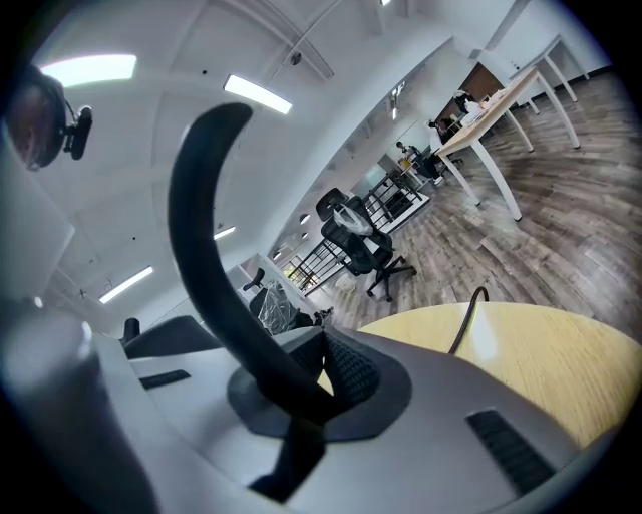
Of the spot at 228,230 and the spot at 435,231, which has the smaller depth? Tell me briefly. The spot at 435,231.
Say the depth of the spot at 248,263. Tell me briefly. Close to 491 centimeters.
I'd like the distance from the camera to the spot at 386,256. Answer in a sentence. The spot at 386,256 sits about 145 centimeters away.
Let me know the depth of the spot at 436,244. Tell me briefly. Close to 149 centimeters.
From the spot at 436,244, how far is the spot at 435,231? Answer in a sentence. That's roughly 33 centimeters.
Compute the depth of the spot at 260,224 in camera coordinates. Tell me briefly. About 493 centimeters.
For this image, determine the depth of the spot at 347,120. Answer in a sentence. I'd say 257 centimeters.
